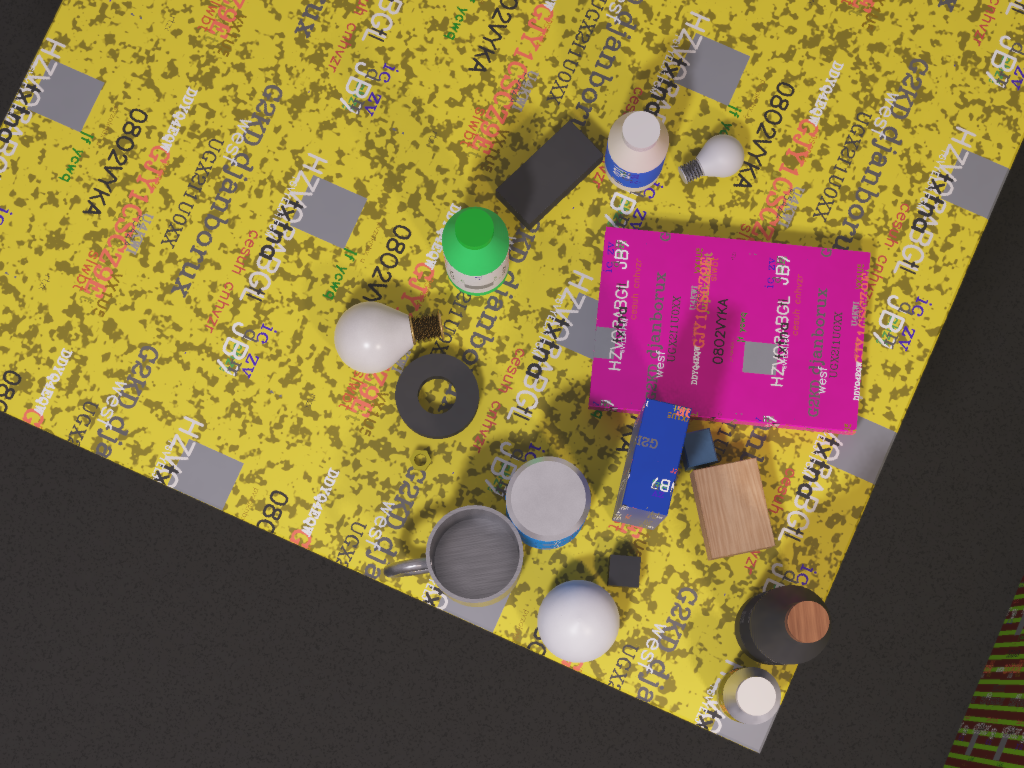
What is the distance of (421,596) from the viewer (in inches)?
71.26

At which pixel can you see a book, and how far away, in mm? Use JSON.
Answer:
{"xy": [731, 330], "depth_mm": 1816}

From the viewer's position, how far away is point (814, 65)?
1.869m

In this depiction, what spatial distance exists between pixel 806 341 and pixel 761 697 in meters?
0.303

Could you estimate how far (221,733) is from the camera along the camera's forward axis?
268.8 centimetres

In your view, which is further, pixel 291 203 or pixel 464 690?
pixel 464 690

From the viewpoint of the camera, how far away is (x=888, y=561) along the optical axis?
271.6 cm

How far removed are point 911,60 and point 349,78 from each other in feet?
1.569

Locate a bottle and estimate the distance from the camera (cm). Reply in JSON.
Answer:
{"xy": [476, 250], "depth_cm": 171.0}

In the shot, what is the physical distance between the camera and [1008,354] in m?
2.749

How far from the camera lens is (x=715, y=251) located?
1825 mm

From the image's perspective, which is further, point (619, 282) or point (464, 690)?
point (464, 690)

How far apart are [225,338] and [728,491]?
43.7 cm

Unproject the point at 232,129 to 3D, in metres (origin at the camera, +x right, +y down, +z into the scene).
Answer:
(-0.237, -0.216, 1.861)

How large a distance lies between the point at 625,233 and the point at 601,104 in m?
0.119

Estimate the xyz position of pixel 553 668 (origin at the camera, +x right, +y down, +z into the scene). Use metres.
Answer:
(0.051, 0.349, 2.698)

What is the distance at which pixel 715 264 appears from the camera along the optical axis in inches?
71.80

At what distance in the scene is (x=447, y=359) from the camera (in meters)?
1.817
